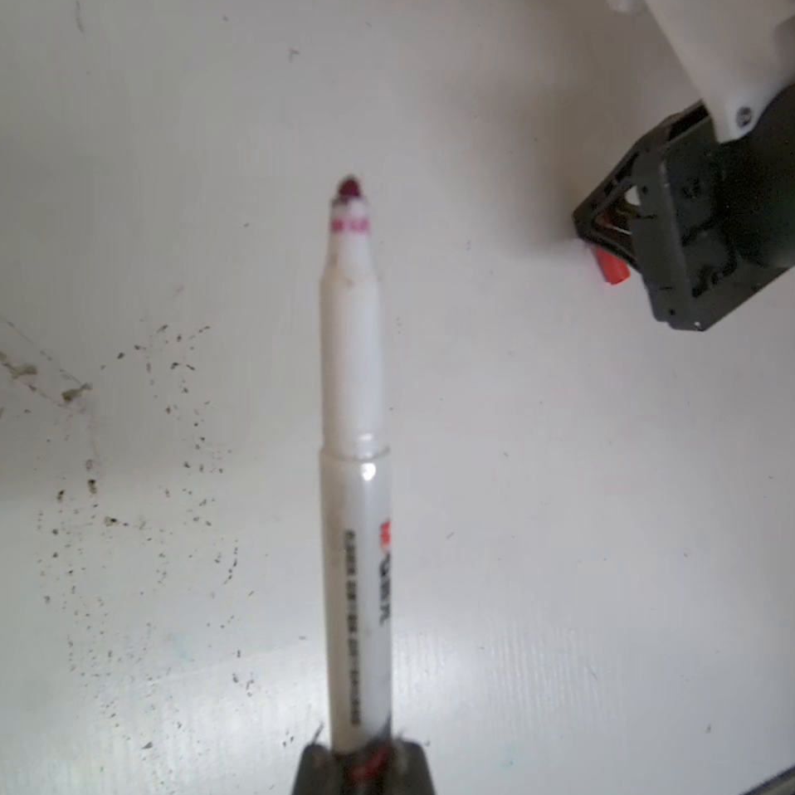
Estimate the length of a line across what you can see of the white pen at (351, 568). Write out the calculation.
Physical span: about 1.0 cm
Edge pixels: (324, 569), (389, 567)
Span in the image = sqrt((389 - 324)^2 + (569 - 567)^2) = 65 px
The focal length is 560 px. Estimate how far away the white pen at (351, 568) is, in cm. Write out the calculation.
Distance = focal length * physical span / span in the image = 560 * 1.0 / 65 = 8.6 cm
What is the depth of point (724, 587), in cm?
35.1
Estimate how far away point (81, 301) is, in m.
0.202
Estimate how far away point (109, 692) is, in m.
0.206
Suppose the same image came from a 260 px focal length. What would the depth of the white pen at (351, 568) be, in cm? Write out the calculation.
Distance = focal length * physical span / span in the image = 260 * 1.0 / 65 = 4.0 cm
